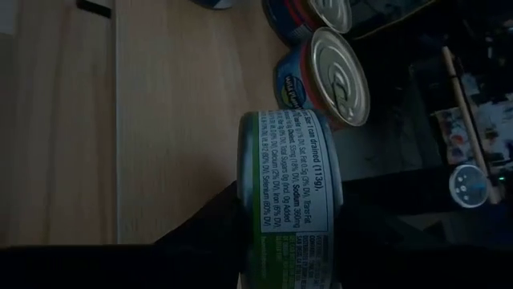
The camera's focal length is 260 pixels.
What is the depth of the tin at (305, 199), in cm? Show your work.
Actual size ≈ 3.1 cm
Edges: (241, 199), (342, 199)
Apparent size = 342 − 241 = 101 px
Depth = focal length × actual size / apparent size = 260 × 3.1 / 101 = 8.0 cm
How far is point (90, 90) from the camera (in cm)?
25.7
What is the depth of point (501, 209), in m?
2.568
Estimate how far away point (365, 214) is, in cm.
7.2
